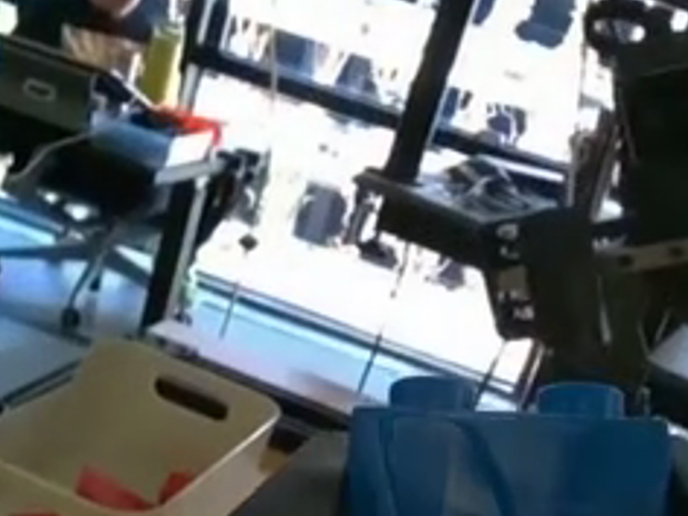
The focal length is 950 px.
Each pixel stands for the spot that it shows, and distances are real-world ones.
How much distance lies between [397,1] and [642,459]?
3467 millimetres

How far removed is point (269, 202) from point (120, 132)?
1.450 meters

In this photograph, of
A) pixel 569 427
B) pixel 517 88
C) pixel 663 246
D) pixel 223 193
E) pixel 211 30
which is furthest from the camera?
pixel 211 30

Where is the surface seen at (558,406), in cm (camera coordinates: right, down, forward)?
(2.2, 1.5, 9.6)

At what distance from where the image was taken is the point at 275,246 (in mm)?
3596

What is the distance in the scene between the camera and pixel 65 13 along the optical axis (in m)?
2.860

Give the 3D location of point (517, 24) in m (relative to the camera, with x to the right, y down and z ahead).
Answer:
(0.593, -0.787, 3.223)

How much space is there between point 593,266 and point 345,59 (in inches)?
125.82

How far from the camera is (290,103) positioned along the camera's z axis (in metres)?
3.533

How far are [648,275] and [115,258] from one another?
3.269 m

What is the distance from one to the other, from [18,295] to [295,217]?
3.349 ft

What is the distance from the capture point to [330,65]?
11.550ft

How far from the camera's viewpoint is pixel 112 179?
87.59 inches

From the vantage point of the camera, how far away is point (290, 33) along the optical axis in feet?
11.649

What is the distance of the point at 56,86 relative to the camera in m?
2.169

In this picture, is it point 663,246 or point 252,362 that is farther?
point 252,362

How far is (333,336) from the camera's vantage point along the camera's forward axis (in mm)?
3511

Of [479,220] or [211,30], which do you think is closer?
[479,220]

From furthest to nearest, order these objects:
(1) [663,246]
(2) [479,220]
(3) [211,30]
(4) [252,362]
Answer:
(3) [211,30], (2) [479,220], (4) [252,362], (1) [663,246]

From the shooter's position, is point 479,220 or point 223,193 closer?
point 479,220

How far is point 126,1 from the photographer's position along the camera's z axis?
9.575 ft

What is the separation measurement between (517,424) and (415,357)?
3.392 metres

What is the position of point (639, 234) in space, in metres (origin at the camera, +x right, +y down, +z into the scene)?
(0.130, -0.010, 0.407)
